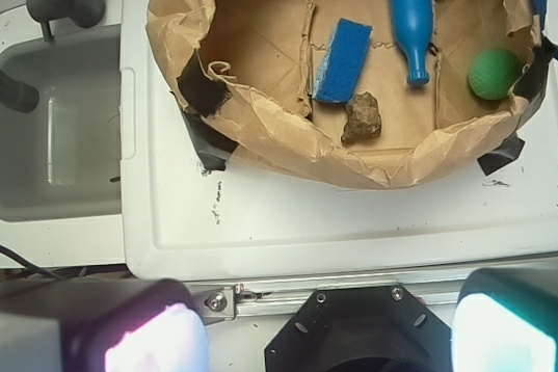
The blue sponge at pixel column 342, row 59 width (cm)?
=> 3.0
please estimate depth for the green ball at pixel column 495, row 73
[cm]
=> 26.2
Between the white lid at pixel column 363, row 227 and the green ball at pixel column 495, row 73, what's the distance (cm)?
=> 16.0
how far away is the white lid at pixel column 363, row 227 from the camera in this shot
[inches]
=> 11.1
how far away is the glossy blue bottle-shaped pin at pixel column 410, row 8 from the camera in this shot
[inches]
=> 10.4
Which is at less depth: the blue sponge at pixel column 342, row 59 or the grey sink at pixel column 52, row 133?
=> blue sponge
